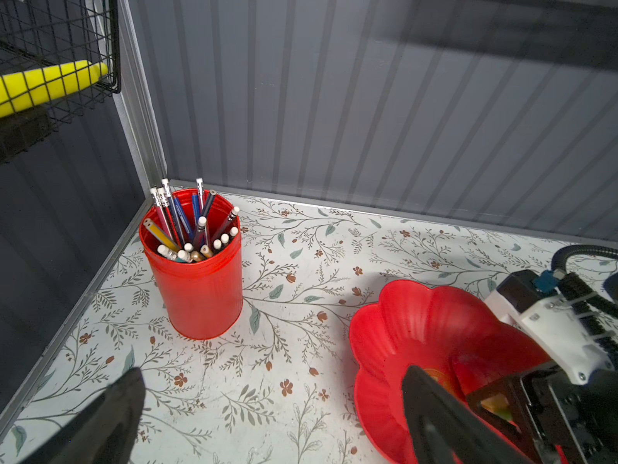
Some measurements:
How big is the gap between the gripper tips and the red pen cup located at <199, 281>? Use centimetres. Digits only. 17.5
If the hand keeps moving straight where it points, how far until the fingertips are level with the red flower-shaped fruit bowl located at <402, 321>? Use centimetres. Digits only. 21.0
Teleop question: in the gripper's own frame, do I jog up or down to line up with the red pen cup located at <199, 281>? down
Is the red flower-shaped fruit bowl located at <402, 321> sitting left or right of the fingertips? right
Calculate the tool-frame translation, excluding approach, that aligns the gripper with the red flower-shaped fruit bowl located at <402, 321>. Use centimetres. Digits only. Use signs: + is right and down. 18.6, 18.0
